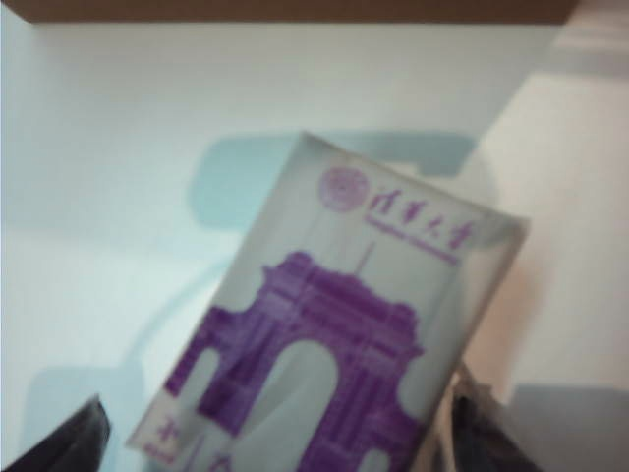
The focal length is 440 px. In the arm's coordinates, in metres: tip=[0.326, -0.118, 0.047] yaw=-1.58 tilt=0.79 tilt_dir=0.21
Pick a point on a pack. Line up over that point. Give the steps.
Pack: at (339, 344)
Where the gripper would land: (279, 416)
Offset right in the image ~ 0.015 m
Offset up in the image ~ 0.014 m
Image right, in the arm's axes = (cos(yaw), sin(yaw)) = (cos(-1.58), sin(-1.58)) = (-0.009, -1.000)
Image up, in the arm's axes = (-sin(yaw), cos(yaw)) = (1.000, -0.009)
Move = offset right * image right + offset up * image up = 0.015 * (-0.009, -1.000) + 0.014 * (1.000, -0.009) = (0.014, -0.015) m
New position = tip + move = (0.326, -0.118) + (0.014, -0.015) = (0.340, -0.133) m
Length of the move = sqrt(0.014**2 + (-0.015)**2) = 0.021 m
Lined up before the move (within 0.02 m)? 0.021 >= 0.02, so no
